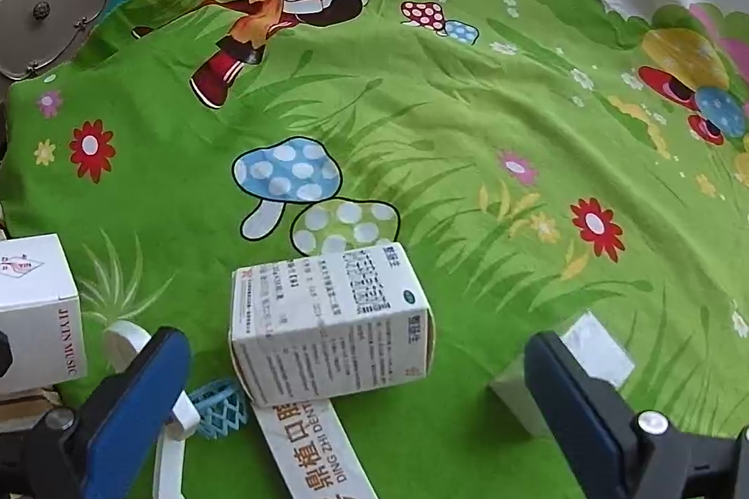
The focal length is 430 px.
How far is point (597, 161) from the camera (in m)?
0.238
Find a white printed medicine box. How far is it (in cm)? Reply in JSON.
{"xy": [19, 282], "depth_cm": 10.2}
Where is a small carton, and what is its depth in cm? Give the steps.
Pixel: (338, 323)
Edges: (230, 342), (429, 308)
Apparent span = √((429 − 230)² + (342 − 308)²) = 202 px
Actual span ≈ 6.6 cm
Distance = focal length × actual span / apparent span = 430 × 6.6 / 202 = 14.0 cm
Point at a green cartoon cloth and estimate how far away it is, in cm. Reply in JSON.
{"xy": [461, 41], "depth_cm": 28.3}
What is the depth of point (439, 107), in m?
0.252
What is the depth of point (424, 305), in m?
0.137
